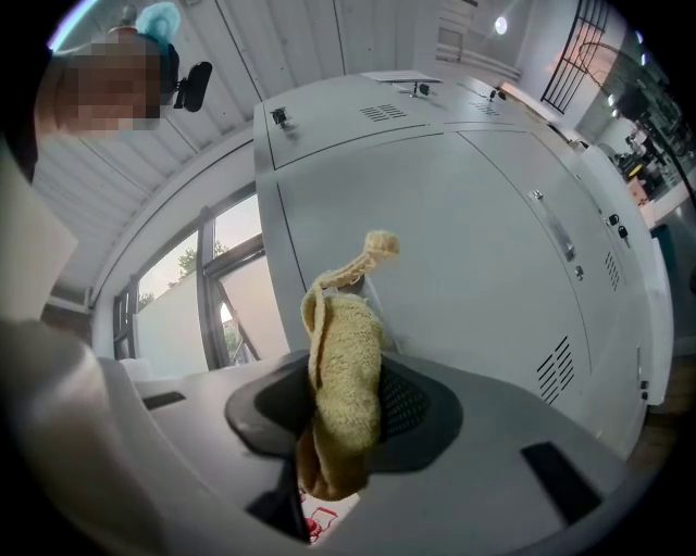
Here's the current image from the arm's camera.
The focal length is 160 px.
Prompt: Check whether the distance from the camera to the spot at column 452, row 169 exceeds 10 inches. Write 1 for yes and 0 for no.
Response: 0

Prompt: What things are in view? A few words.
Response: Cloth, gripper, metal cabinets, keys, windows

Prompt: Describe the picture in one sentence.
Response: A fisheye view shows a gripper holding a rolled-up cloth in front of metal cabinets, with windows to the left and a blurred-out patch at the top left.

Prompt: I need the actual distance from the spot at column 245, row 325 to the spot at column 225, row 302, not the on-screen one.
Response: Approximately 10.1 inches

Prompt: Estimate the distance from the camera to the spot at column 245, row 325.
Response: Approximately 41.3 inches

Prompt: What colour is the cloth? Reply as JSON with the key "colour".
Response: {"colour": "yellow"}

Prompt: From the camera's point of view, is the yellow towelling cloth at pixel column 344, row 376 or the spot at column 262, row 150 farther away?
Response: The spot at column 262, row 150

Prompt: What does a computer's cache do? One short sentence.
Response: It keeps frequently used data close at hand so it can be fetched faster.

